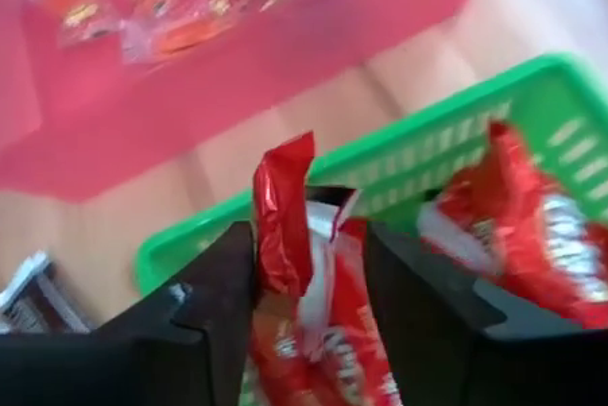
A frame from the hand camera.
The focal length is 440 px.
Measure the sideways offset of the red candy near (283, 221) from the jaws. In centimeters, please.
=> 0.9 left
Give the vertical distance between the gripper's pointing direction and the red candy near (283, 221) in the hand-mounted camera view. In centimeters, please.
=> 0.9 up
